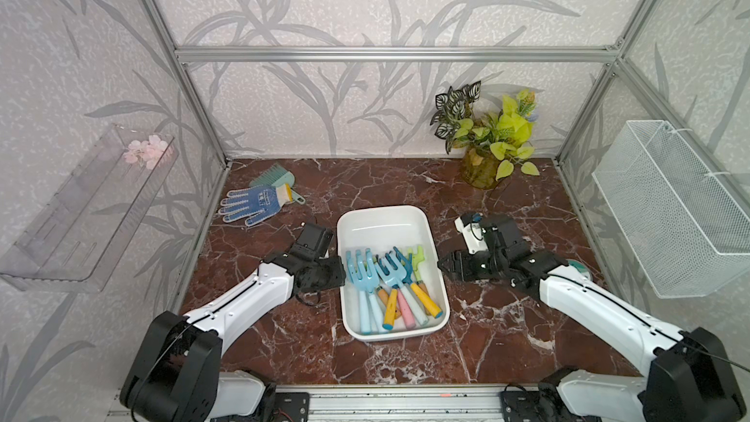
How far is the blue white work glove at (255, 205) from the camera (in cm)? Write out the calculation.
Opposite edges: (218, 212), (292, 198)
True span: about 22.8 cm
Span in pixels = sqrt((292 - 218)^2 + (212 - 198)^2) = 75 px
Focal length: about 360 px
Depth = focal length * true span / span in pixels = 360 * 22.8 / 75 = 109.4 cm
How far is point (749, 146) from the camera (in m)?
0.654
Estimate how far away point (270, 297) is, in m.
0.560
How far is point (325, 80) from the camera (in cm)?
104.6
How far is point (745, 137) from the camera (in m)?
0.660
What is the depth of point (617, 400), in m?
0.522
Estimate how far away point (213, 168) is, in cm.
122.4
